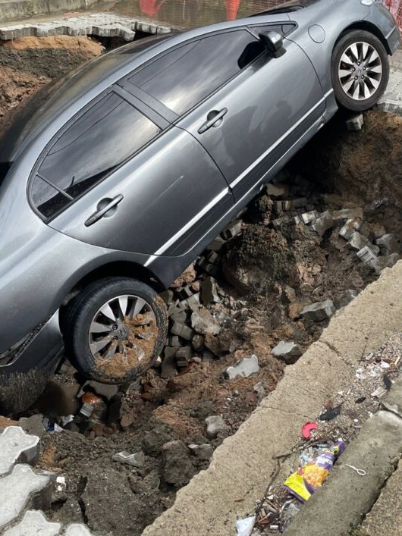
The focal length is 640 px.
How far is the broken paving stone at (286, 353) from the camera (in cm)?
444.5
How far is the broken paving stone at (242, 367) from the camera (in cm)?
437.1
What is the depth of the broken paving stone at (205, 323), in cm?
518.4
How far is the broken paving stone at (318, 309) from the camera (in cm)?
482.8
